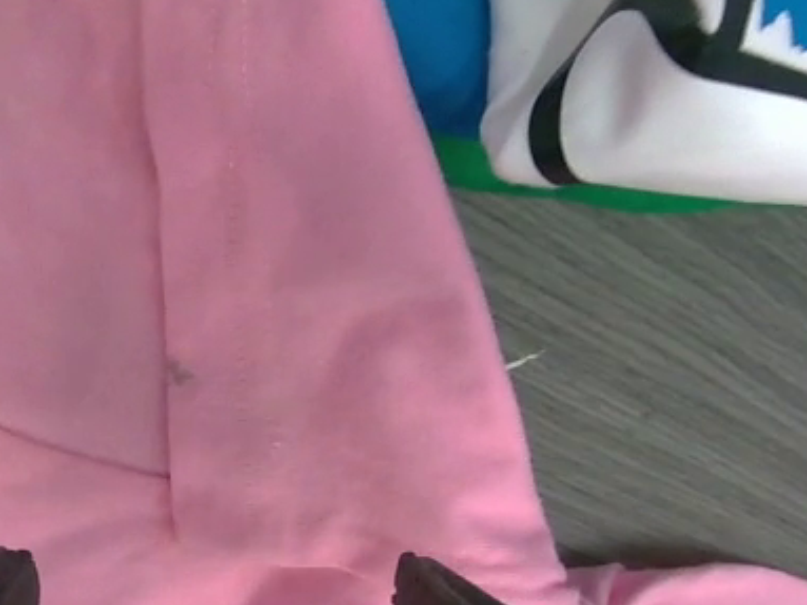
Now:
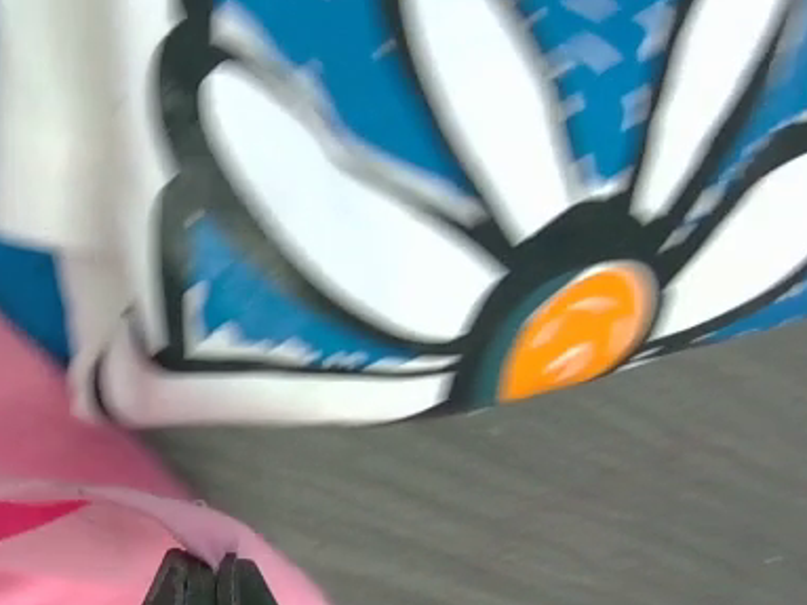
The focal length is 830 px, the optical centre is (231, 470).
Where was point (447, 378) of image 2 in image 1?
out of view
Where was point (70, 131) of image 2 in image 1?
out of view
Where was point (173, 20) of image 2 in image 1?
out of view
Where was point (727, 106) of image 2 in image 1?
out of view
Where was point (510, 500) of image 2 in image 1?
out of view
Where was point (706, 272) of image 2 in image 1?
out of view
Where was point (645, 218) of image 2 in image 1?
out of view
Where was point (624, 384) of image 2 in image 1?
out of view
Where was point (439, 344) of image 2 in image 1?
out of view
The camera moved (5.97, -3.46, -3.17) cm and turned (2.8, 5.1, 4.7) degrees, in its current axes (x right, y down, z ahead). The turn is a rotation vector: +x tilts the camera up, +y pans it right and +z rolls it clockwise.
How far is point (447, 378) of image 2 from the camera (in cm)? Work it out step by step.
Match in image 1: out of view, so can't triangulate
Depth ≈ 17.6 cm
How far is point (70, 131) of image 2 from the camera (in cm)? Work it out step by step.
Match in image 1: out of view, so can't triangulate
Depth ≈ 14.8 cm
